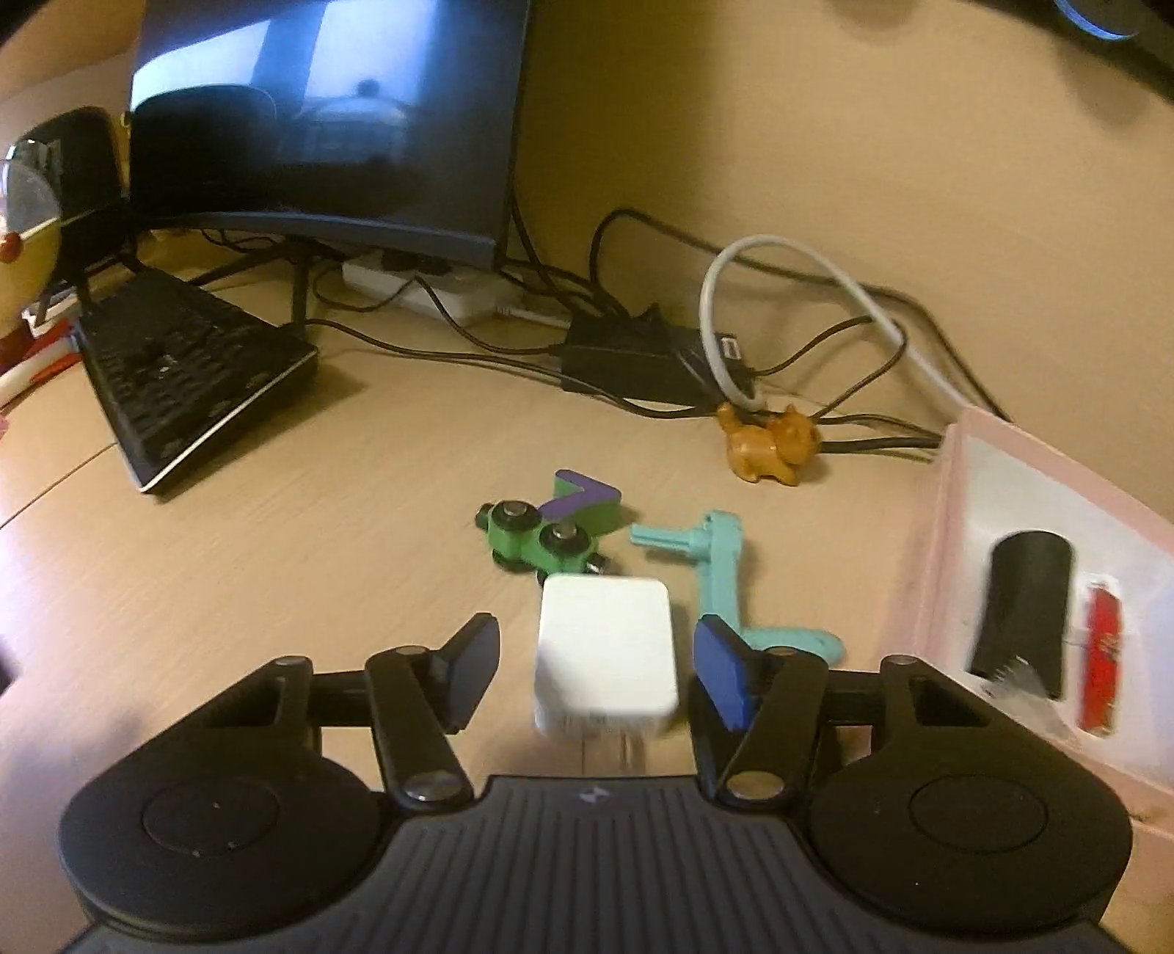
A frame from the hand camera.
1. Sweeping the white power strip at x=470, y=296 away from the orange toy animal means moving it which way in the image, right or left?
Left
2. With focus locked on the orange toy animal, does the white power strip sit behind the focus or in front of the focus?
Behind the focus
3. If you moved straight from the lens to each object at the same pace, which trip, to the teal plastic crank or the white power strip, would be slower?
The white power strip
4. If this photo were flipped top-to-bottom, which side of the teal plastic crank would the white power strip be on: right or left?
Left
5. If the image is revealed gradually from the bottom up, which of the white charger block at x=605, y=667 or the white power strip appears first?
The white charger block
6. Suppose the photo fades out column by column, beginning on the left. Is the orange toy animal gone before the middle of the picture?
No
